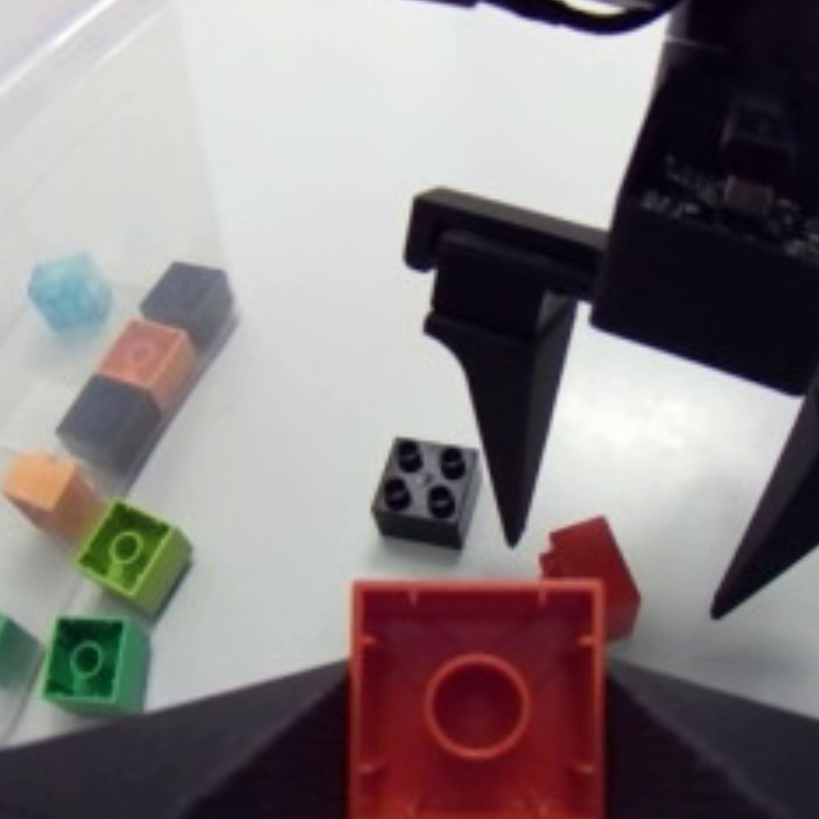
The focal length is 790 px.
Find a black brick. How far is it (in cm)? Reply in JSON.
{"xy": [421, 495], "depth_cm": 27.6}
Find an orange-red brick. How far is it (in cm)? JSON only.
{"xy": [481, 708], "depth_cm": 9.9}
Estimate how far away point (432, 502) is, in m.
0.275
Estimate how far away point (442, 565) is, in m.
0.280
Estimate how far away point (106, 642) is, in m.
0.261
